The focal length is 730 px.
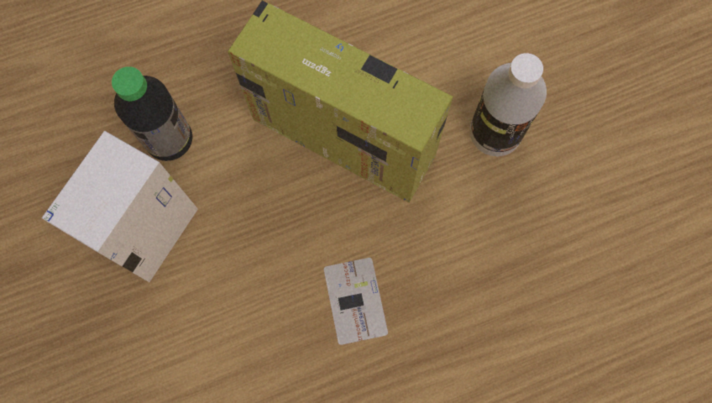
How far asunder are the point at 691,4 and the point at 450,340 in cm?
50.4

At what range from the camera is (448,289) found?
789 millimetres

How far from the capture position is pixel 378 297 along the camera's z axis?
78.7 centimetres

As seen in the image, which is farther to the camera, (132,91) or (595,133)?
(595,133)

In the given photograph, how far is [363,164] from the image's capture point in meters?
0.776

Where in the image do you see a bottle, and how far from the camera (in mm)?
(508, 106), 712 mm

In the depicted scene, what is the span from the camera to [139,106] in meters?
0.710

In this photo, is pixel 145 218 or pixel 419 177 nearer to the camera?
pixel 145 218

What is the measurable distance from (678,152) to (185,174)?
562mm

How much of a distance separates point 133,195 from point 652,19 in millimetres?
636

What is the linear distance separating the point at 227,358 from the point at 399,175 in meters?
0.266

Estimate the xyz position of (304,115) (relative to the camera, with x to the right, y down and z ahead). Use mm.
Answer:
(-52, -86, 732)

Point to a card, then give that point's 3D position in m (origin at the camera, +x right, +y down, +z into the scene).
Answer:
(355, 300), at (0.000, 0.107, 0.786)

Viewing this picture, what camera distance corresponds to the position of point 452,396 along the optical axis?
759 mm

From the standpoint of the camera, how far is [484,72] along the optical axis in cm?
85.9

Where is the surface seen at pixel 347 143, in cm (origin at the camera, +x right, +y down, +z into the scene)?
(-0.9, -5.9, 74.2)

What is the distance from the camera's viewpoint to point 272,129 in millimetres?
839

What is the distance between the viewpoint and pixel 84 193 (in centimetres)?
65.0

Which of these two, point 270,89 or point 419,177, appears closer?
point 270,89
